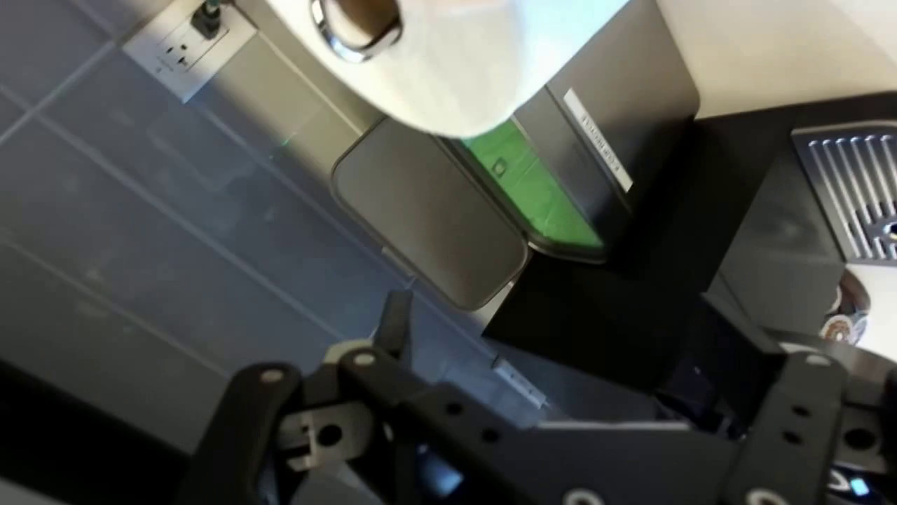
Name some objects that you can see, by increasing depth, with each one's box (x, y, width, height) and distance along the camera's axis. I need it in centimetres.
1. white paper towel roll: [268, 0, 360, 137], 19.5 cm
2. gray metal box: [332, 0, 367, 310], 45.6 cm
3. white power outlet: [123, 0, 133, 102], 51.3 cm

